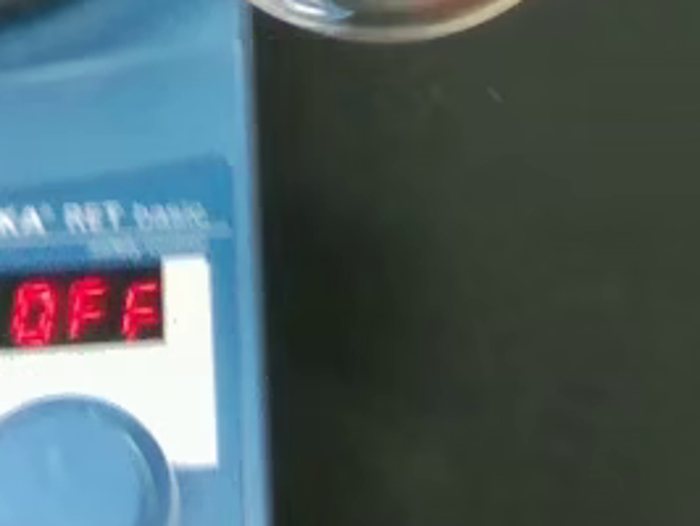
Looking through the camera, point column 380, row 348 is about 36 centimeters away.
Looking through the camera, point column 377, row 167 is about 39 centimeters away.
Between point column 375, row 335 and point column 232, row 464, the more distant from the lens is point column 375, row 335.
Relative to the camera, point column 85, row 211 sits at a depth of 32 centimeters.
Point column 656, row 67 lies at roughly 42 centimeters from the camera.
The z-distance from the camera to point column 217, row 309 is 31 centimeters.
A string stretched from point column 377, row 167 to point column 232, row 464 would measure 11 centimeters.
